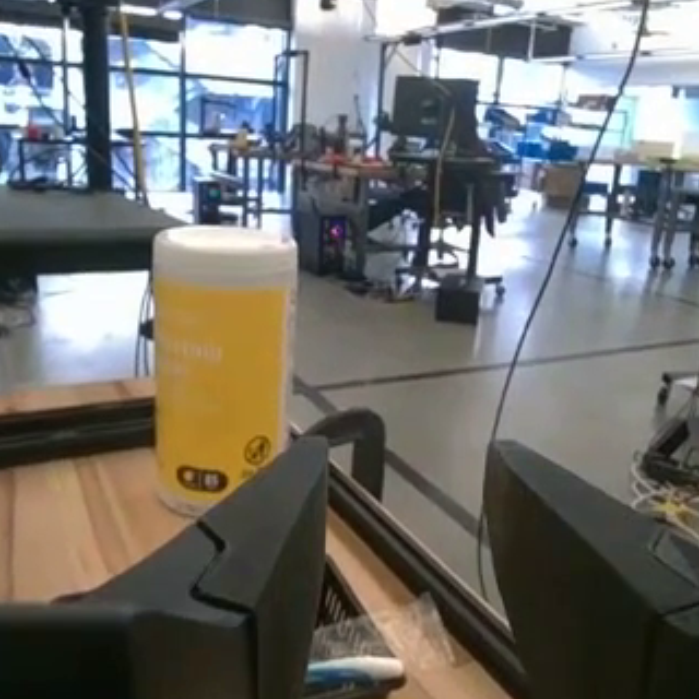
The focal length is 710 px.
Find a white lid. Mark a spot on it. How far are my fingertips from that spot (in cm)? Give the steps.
Where the fingertips would meet: at (425, 463), depth ≈ 10.9 cm
White lid: at (212, 254), depth ≈ 49.4 cm
Ahead = object depth - fingertip depth = 49.4 - 10.9 = 38.5 cm
Right of the fingertips ≈ -11.1 cm
Down from the fingertips ≈ -8.0 cm
Distance = √(ahead² + right² + down²) = √(38.5² + (-11.1)² + (-8.0)²) = 40.9 cm
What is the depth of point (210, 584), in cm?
6.2
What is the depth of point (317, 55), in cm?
537.3
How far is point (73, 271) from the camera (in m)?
0.932
